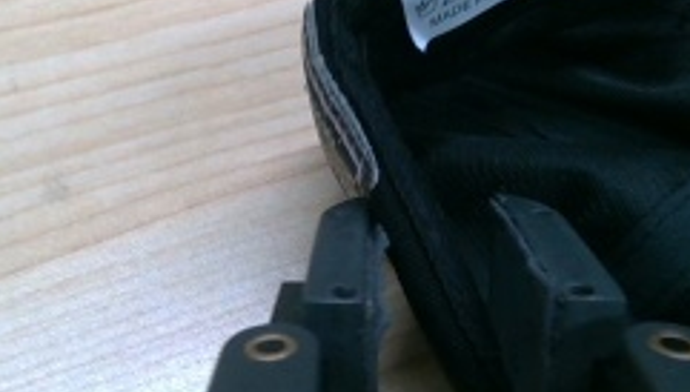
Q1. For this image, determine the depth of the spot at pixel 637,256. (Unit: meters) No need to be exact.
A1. Approximately 0.10 meters.

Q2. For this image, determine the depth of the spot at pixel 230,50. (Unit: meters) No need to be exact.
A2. Approximately 0.16 meters.

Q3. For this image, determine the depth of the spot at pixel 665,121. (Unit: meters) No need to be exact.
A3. Approximately 0.13 meters.

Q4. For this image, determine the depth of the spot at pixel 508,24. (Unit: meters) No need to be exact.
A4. Approximately 0.13 meters.

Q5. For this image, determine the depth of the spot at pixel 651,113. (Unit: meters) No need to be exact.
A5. Approximately 0.13 meters.

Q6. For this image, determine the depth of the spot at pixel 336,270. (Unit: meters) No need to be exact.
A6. Approximately 0.08 meters.

